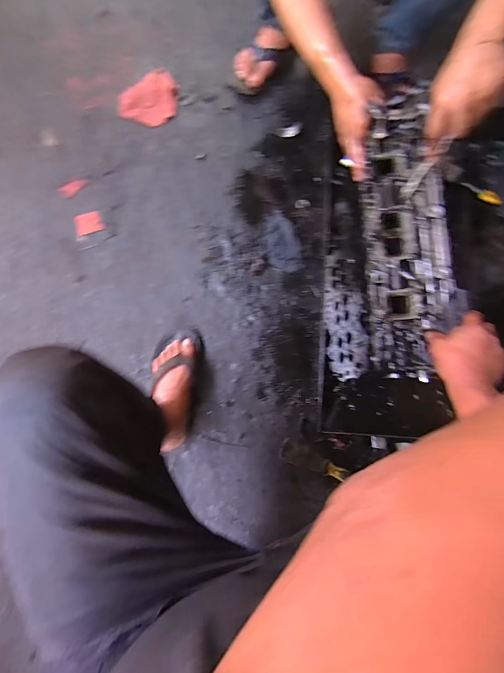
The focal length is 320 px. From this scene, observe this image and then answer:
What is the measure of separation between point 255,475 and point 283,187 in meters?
0.708

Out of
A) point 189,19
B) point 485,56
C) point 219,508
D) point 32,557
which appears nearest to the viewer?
point 32,557

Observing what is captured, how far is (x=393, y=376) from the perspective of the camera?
60.7 centimetres

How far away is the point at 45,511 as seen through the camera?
0.935 ft

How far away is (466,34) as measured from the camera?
443 mm

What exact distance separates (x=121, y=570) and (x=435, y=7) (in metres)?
1.069

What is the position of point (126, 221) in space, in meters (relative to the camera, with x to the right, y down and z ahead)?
(-0.319, -0.291, 0.824)

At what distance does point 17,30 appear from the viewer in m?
0.962

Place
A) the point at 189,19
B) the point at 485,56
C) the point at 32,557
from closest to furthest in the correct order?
the point at 32,557 → the point at 485,56 → the point at 189,19

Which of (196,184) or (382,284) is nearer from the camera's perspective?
(382,284)

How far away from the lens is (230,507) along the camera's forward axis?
2.270ft

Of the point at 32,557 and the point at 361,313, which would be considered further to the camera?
the point at 361,313

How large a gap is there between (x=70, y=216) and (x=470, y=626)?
0.985 meters

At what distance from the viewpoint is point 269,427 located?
2.377 ft

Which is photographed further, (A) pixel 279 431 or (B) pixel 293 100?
(B) pixel 293 100

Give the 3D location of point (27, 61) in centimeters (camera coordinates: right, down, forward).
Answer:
(-65.3, -79.6, 94.4)

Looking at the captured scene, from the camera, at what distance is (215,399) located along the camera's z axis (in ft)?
2.427

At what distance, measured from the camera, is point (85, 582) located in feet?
1.019

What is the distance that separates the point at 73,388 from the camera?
11.33 inches

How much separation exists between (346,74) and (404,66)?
0.314 metres

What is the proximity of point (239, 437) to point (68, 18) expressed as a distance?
131.2 centimetres

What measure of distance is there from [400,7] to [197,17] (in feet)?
1.931

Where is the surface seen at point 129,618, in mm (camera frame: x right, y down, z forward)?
(-122, 281, 324)
